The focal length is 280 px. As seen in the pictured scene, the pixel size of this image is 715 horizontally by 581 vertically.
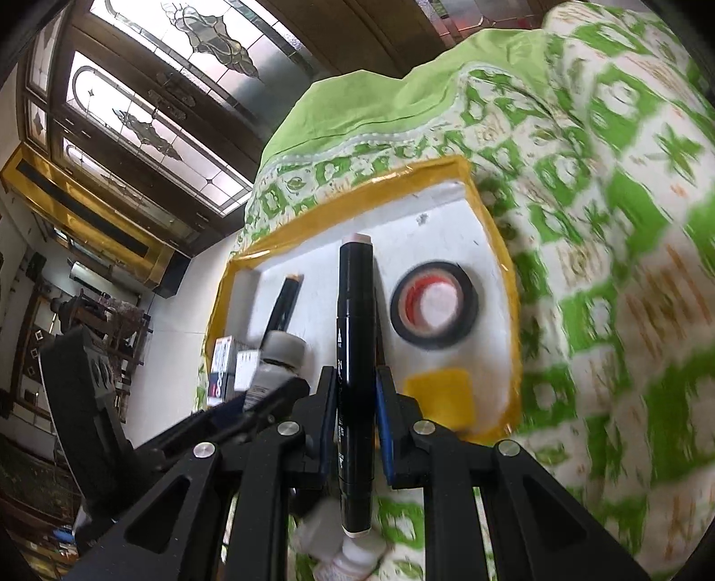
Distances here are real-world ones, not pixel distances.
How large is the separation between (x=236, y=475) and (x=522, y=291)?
7.00 inches

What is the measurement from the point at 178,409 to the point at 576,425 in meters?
1.961

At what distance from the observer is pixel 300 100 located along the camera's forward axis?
34.7 cm

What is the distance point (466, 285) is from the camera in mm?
169

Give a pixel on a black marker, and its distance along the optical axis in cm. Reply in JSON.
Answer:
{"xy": [354, 359], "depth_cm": 11.3}

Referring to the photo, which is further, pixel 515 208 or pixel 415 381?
pixel 515 208

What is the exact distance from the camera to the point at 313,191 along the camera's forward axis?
300 millimetres

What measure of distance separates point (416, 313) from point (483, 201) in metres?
0.107

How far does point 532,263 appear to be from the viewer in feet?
0.517

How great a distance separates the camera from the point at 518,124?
163 mm

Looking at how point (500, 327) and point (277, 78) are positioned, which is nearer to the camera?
point (500, 327)

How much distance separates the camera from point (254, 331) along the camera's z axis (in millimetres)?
306

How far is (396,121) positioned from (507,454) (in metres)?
0.351

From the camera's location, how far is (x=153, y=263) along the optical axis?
7.323ft

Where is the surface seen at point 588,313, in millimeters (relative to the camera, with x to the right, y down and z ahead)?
(139, 12, 123)

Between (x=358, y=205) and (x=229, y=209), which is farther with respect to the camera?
(x=229, y=209)

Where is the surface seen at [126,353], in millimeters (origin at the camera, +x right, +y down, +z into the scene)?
(-2706, 703, 2342)

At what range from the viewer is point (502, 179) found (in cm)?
19.2
